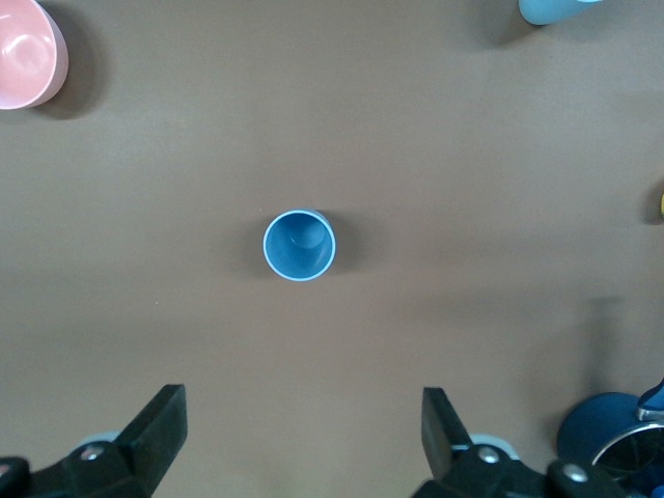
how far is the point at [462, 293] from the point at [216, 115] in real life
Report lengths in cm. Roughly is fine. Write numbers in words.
forty centimetres
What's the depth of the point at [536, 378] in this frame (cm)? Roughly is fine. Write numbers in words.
fifty-eight centimetres
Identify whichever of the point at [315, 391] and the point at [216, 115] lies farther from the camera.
the point at [315, 391]
